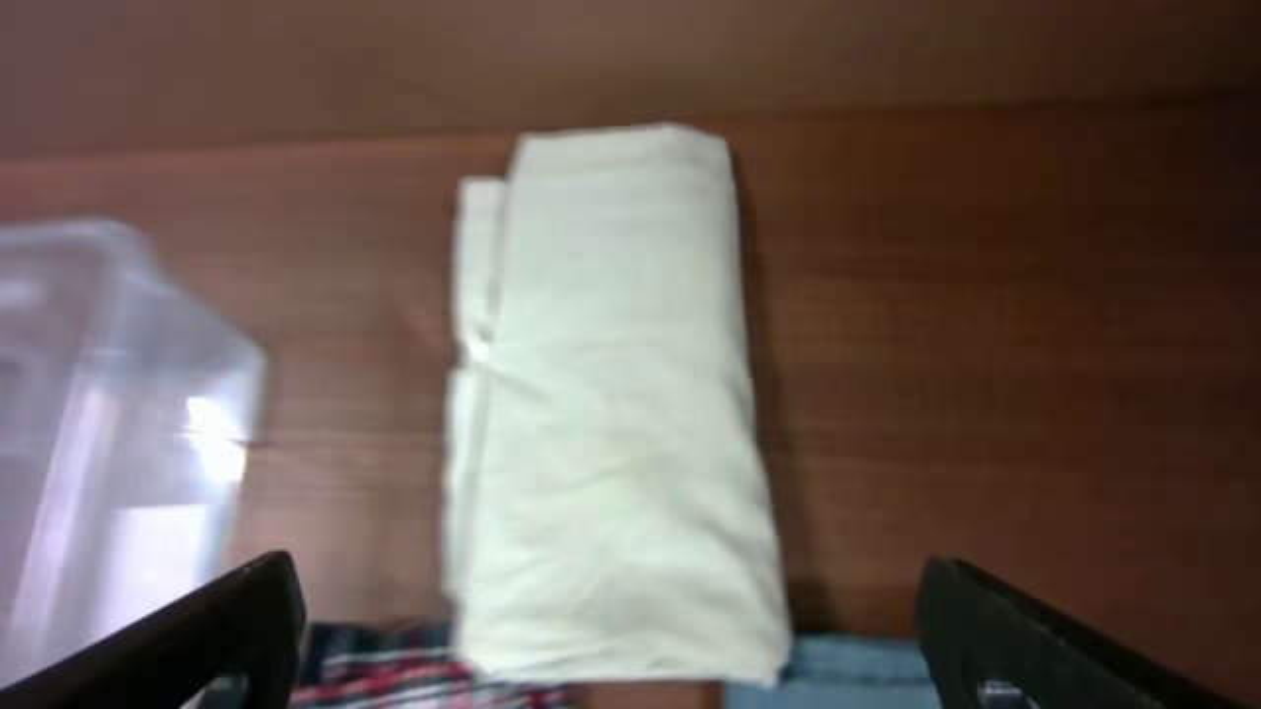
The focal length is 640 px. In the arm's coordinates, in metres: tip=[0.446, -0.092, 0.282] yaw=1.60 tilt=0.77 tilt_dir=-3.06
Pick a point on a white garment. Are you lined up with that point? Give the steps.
White garment: pixel (615, 583)
Spot straight below the gripper: (650, 583)
Error right in the image ≈ -0.017 m
Error up in the image ≈ -0.001 m
Image right, in the arm's axes = (cos(yaw), sin(yaw)) = (cos(1.60), sin(1.60)) = (-0.029, 1.000)
Image up, in the arm's axes = (-sin(yaw), cos(yaw)) = (-1.000, -0.029)
Move = error right · image right + error up · image up = -0.017 · (-0.029, 1.000) + (-0.001) · (-1.000, -0.029) = (0.001, -0.017) m
Goal = tip + move = (0.446, -0.092) + (0.001, -0.017) = (0.447, -0.109) m
Distance to move = √(0.001² + (-0.017)²) = 0.017 m
Lined up (within 0.02 m)? 0.017 < 0.02, so yes
